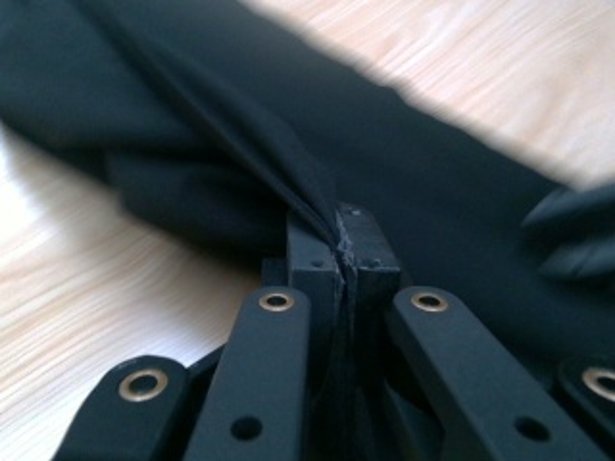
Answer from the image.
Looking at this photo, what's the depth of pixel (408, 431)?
63 mm
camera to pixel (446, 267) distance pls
185 mm
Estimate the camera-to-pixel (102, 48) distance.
193 mm
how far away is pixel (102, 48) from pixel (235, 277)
129 mm
